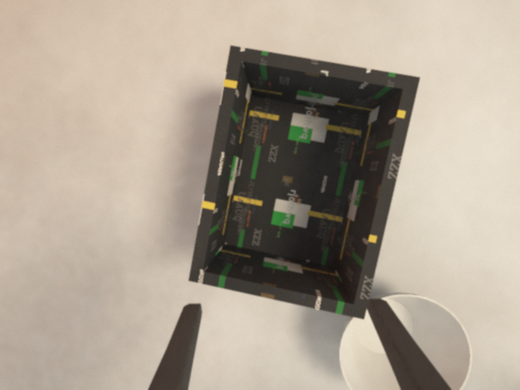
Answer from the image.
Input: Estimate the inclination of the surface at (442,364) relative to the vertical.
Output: 25 degrees
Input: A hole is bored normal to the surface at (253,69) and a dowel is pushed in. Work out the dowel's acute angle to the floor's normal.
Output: 90 degrees
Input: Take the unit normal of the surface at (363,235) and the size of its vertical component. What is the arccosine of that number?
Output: 90 degrees
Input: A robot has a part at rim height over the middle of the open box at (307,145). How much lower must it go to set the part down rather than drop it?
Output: 7 cm
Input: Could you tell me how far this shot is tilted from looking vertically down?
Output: 5 degrees
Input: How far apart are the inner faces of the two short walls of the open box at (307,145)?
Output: 12 cm
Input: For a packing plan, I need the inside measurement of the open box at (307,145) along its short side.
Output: 9 cm
